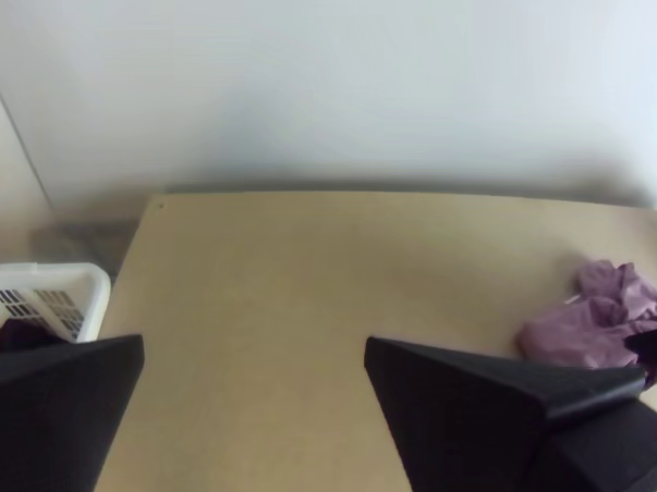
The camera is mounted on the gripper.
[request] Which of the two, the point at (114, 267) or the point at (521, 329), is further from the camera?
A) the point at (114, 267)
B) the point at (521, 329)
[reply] A) the point at (114, 267)
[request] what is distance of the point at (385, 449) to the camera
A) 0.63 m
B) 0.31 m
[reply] B) 0.31 m
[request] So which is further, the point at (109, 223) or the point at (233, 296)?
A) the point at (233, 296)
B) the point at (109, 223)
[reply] B) the point at (109, 223)
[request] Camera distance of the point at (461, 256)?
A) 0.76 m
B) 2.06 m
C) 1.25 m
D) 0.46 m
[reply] D) 0.46 m
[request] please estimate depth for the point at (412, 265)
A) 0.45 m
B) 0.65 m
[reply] A) 0.45 m
